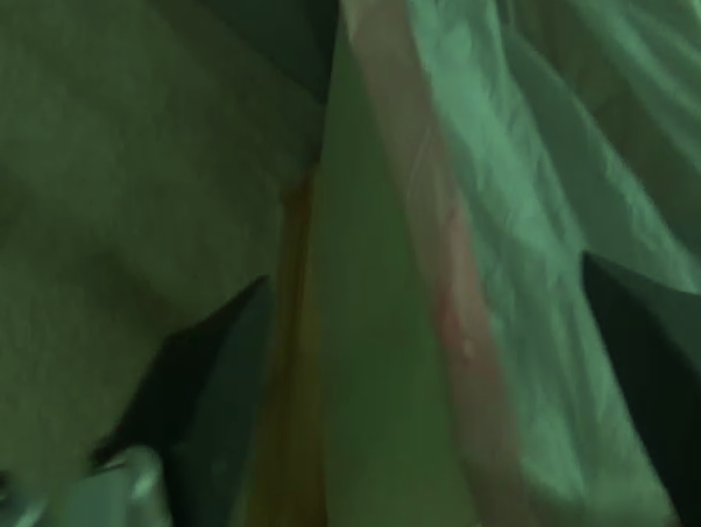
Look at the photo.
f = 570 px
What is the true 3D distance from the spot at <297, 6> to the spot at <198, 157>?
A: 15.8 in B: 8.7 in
B

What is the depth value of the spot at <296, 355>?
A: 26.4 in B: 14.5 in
A

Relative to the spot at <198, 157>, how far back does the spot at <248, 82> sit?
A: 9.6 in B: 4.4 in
B

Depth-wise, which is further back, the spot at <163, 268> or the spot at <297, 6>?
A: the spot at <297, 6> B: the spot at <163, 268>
A

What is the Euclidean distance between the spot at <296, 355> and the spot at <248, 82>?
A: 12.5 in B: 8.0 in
A

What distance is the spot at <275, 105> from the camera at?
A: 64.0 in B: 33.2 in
B

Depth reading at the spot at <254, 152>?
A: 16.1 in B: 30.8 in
B

